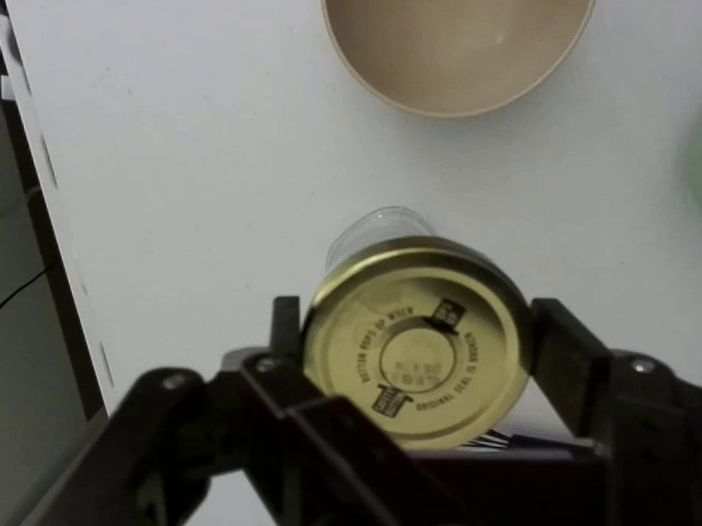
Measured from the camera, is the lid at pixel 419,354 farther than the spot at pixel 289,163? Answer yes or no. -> no
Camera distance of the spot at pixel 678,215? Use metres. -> around 0.412 metres
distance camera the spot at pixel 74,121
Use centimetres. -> around 41.7 centimetres
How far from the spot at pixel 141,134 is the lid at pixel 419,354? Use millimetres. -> around 332 millimetres
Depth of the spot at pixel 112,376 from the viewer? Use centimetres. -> around 46.7 centimetres
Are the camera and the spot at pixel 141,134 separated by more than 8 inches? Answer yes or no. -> yes
